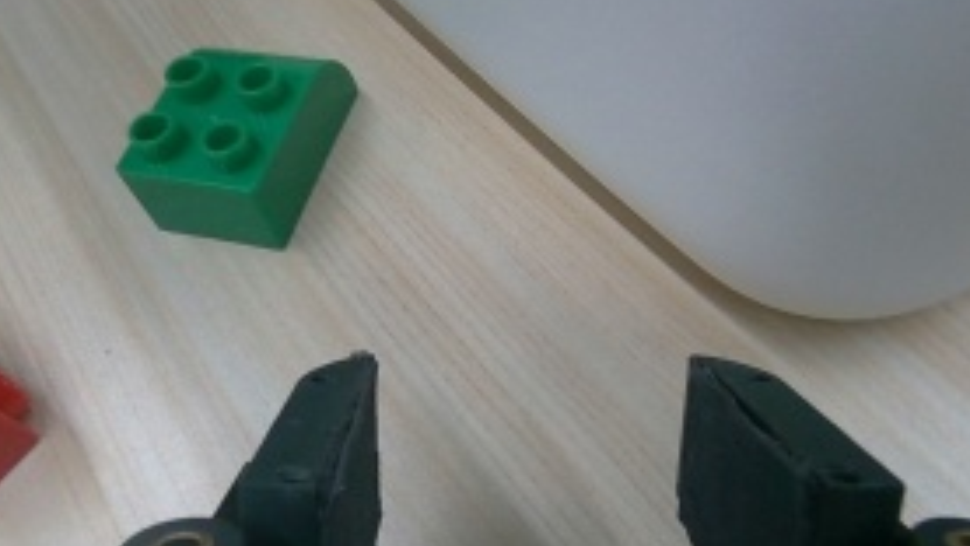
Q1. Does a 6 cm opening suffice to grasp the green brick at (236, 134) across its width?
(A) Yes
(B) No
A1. A

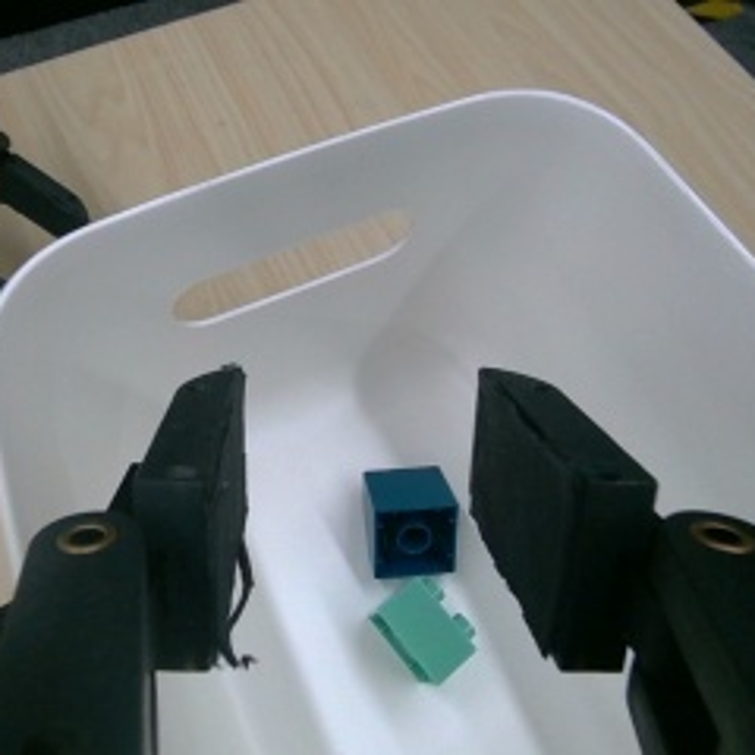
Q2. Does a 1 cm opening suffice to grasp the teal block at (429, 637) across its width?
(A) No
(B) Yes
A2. A

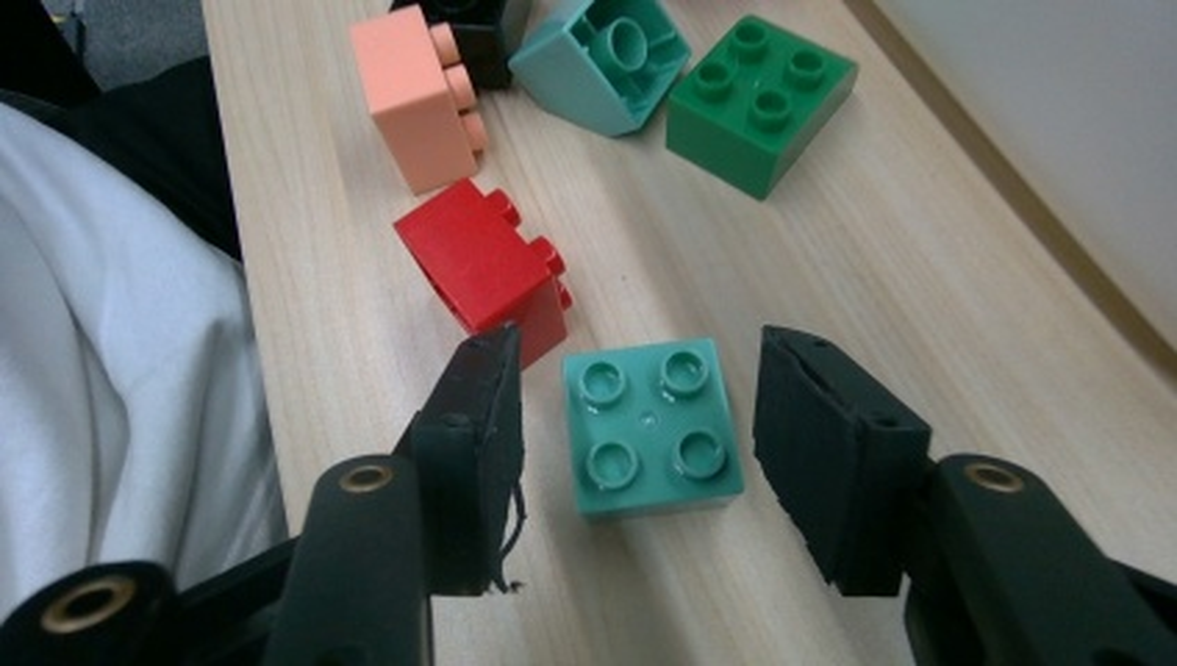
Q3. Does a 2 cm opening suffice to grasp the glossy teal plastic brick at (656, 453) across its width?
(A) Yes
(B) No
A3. B

